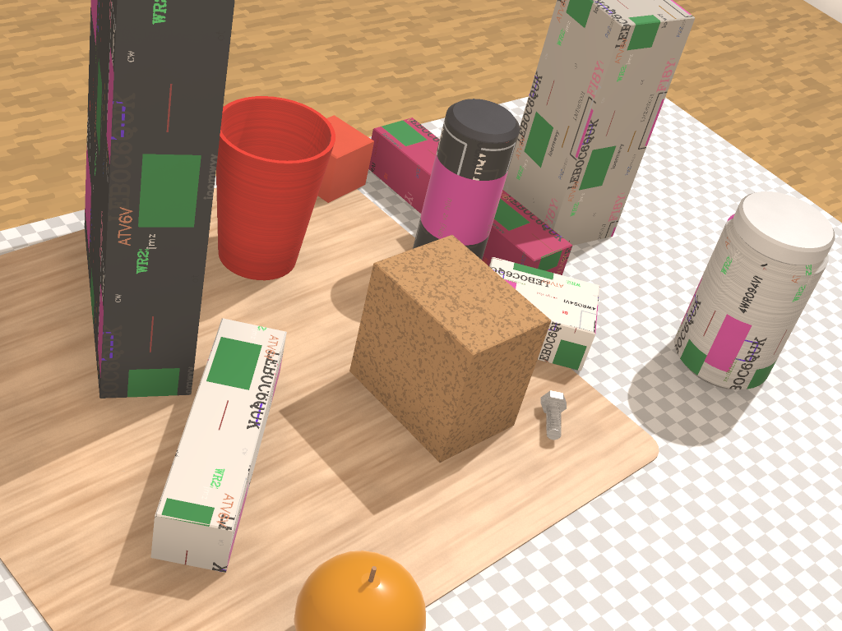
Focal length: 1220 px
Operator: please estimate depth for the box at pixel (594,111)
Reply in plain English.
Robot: 89.6 cm, roughly.
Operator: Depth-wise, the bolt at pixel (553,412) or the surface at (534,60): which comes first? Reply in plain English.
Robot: The bolt at pixel (553,412).
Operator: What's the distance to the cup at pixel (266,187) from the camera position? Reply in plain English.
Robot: Close to 81.6 cm.
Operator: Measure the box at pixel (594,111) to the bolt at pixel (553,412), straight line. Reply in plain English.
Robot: My estimate is 23.1 cm.
